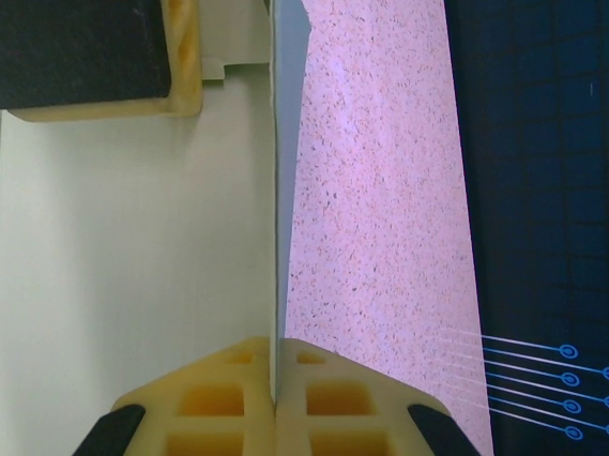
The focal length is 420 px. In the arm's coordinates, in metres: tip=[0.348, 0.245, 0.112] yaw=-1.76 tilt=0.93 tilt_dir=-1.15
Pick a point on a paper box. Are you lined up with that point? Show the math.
Paper box: pixel (127, 264)
Where the gripper would land if lowered straight down: (96, 304)
Offset right in the image ~ 0.011 m
Offset up in the image ~ 0.013 m
Image right, in the arm's axes = (cos(yaw), sin(yaw)) = (cos(-1.76), sin(-1.76)) = (-0.188, -0.982)
Image up, in the arm's axes = (-sin(yaw), cos(yaw)) = (0.982, -0.188)
Move = offset right * image right + offset up * image up = 0.011 * (-0.188, -0.982) + 0.013 * (0.982, -0.188) = (0.011, -0.013) m
New position = tip + move = (0.348, 0.245) + (0.011, -0.013) = (0.359, 0.232) m
Distance to move = sqrt(0.011**2 + (-0.013)**2) = 0.017 m
Lined up (within 0.02 m)? 0.017 < 0.02, so yes
